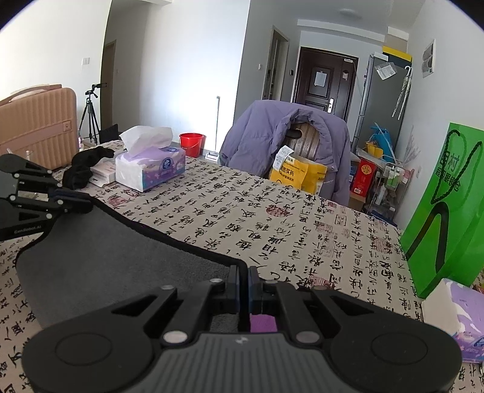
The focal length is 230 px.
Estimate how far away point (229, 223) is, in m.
0.367
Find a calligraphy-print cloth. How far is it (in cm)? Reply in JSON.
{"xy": [298, 238], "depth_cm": 35.5}
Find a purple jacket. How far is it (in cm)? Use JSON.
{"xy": [253, 142], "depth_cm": 90.5}
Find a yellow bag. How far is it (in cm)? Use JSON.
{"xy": [303, 173], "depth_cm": 63.8}
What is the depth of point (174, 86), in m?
2.704
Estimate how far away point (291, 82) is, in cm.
384.6
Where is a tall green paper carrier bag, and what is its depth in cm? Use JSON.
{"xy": [434, 253], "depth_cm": 25.0}
